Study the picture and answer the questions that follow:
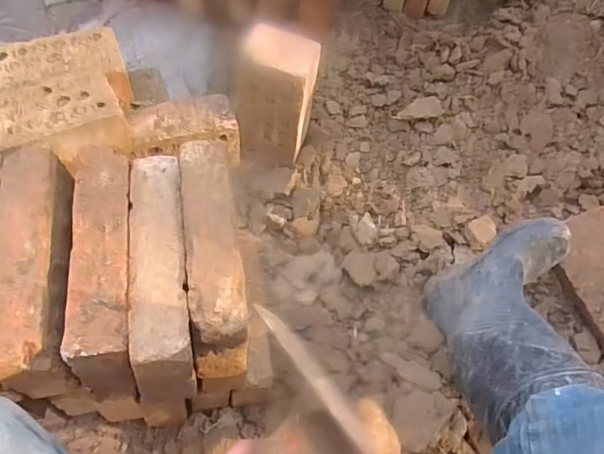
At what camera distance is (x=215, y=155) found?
0.571 metres

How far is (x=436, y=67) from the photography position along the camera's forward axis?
115.2cm

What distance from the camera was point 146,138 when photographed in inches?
34.85

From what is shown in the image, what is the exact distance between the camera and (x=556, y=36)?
1230 mm

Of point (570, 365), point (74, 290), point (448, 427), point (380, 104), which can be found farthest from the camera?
point (380, 104)

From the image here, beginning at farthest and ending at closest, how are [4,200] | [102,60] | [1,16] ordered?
[1,16] > [102,60] > [4,200]

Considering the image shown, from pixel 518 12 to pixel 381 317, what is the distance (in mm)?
815

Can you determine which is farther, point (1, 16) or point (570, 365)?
point (1, 16)

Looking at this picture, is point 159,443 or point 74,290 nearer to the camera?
point 74,290

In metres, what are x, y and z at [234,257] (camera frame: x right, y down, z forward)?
(-0.065, 0.030, 0.502)

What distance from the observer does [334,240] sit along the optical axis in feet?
2.938

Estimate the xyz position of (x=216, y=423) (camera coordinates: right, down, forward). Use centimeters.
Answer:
(-11.7, 26.7, 71.3)

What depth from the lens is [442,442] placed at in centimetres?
67.3

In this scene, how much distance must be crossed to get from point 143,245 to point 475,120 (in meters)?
0.788

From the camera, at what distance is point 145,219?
0.520 m

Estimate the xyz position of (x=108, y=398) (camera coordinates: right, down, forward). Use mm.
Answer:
(-238, 210, 644)

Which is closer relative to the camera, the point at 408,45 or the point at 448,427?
the point at 448,427

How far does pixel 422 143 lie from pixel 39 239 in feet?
2.465

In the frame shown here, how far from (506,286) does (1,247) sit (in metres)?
0.639

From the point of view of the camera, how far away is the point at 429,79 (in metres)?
1.119

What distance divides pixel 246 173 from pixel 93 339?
0.579m

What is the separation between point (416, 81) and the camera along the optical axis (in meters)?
1.123

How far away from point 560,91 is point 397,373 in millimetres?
719
